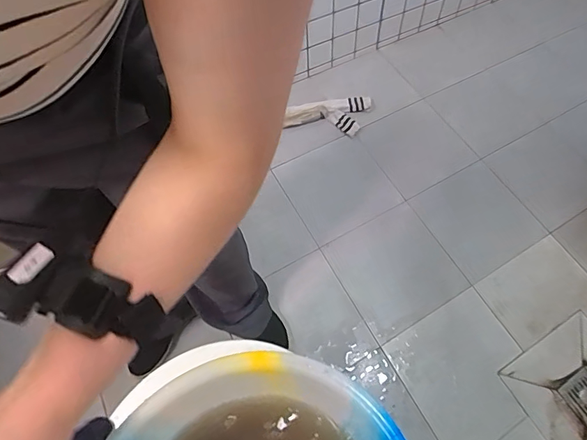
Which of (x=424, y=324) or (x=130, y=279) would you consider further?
(x=424, y=324)

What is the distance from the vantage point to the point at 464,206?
52.81 inches

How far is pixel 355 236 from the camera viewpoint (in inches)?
46.39

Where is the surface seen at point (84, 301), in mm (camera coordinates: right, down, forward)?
(-123, 47, 274)

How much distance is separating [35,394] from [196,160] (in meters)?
0.159

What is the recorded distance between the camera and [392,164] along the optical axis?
1.591 metres

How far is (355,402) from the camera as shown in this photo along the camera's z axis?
0.498 m

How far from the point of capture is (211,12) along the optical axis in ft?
0.586

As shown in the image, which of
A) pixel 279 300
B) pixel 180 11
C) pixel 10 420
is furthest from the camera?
pixel 279 300

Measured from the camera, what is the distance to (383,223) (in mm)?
1176

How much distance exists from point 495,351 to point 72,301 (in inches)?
40.04

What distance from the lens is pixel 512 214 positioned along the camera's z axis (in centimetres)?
121.3

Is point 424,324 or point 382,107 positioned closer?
point 424,324

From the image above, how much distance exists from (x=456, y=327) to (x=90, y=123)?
0.955m

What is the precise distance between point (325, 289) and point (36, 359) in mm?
867

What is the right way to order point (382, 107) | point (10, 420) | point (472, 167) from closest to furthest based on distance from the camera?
point (10, 420) < point (472, 167) < point (382, 107)

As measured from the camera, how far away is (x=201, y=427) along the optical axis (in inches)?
22.17

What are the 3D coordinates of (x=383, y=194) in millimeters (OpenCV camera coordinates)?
(268, -79, 1216)

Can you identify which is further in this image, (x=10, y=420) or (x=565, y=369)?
(x=565, y=369)

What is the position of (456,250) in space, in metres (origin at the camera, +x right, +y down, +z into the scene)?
(0.493, 0.090, 1.241)

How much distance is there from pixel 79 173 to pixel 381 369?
32.37 inches

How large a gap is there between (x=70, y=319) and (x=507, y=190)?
122.6 cm

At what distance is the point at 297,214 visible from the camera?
3.956ft
